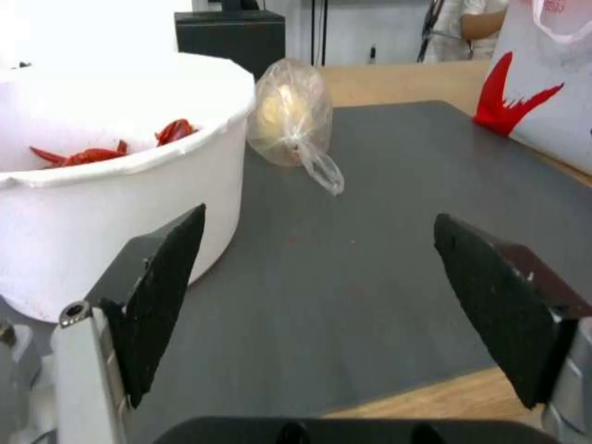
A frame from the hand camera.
Estimate the camera's range to the point at x=388, y=358.

~18.6 centimetres.

From this vantage point, how far off is the point at x=326, y=79?

~65.0 centimetres.

How far from the point at x=279, y=347 is the point at x=388, y=358?

~6.9 centimetres.

